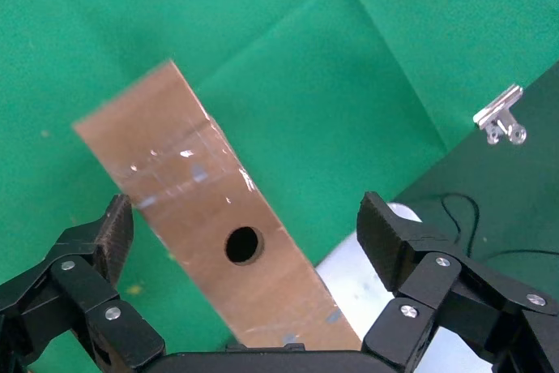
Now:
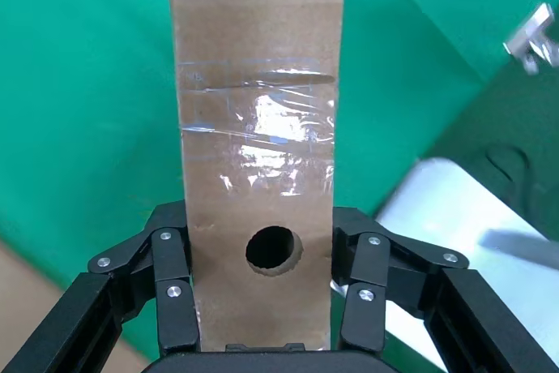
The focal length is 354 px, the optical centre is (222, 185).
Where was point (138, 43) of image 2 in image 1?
[66, 26]
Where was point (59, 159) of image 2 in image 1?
out of view
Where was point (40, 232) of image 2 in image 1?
out of view
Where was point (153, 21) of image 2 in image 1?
[87, 1]
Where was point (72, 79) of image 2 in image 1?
out of view
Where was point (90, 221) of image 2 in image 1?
out of view
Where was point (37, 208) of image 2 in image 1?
out of view
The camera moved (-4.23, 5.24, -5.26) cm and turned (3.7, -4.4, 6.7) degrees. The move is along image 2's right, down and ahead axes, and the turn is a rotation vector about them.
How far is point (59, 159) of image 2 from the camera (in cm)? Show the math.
In image 1: out of view, so can't triangulate
Depth ≈ 41.5 cm
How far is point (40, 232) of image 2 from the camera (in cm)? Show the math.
In image 1: out of view, so can't triangulate
Depth ≈ 42.2 cm
